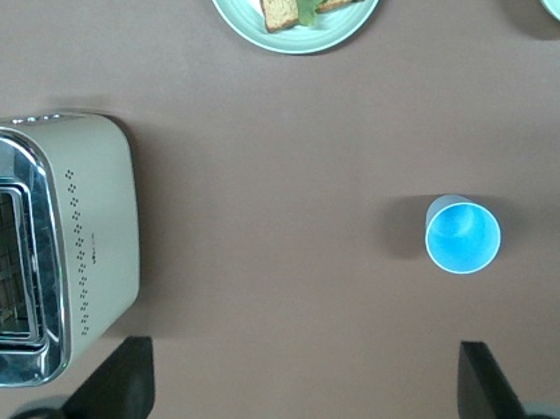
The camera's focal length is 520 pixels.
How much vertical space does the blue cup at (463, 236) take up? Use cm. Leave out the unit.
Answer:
8.1
